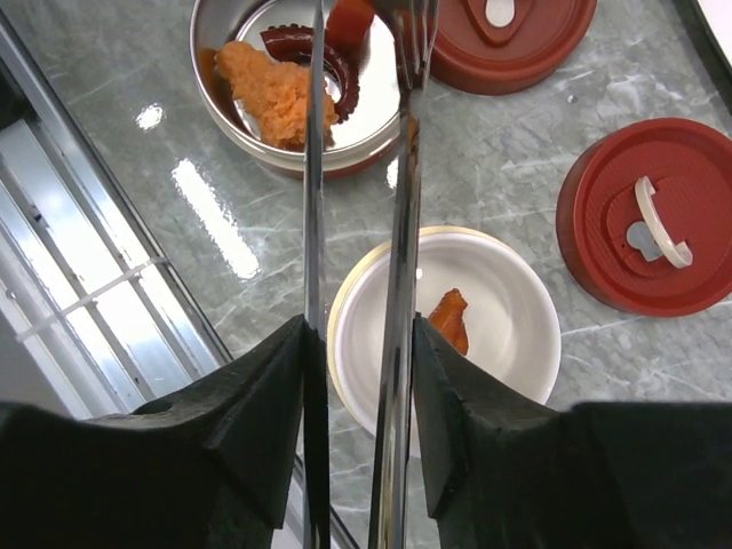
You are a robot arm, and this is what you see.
Which do the jaws come closer to, the white bowl @ (511, 323) or the red lid @ (621, 254)?
(A) the red lid
(B) the white bowl
B
